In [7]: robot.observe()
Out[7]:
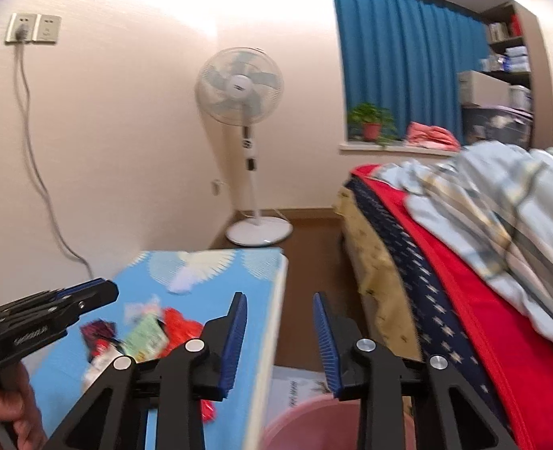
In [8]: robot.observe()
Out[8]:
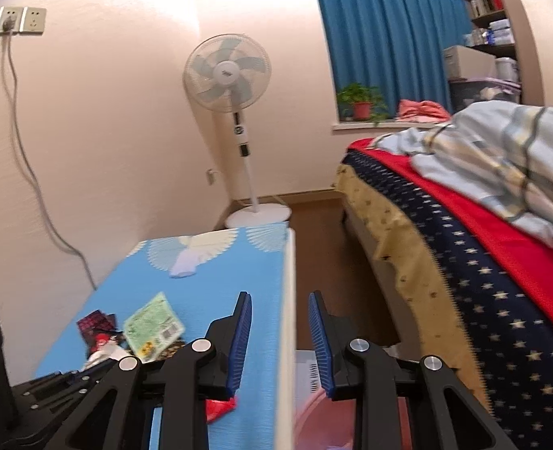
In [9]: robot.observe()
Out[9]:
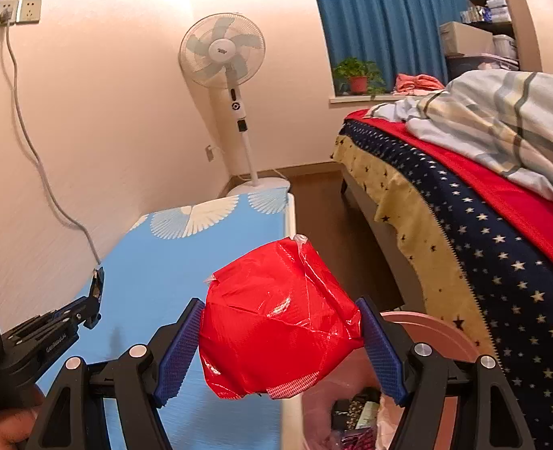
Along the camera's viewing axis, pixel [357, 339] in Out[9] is 0.095 m out.
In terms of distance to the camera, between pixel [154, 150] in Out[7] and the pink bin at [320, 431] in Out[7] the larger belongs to pixel [154, 150] in Out[7].
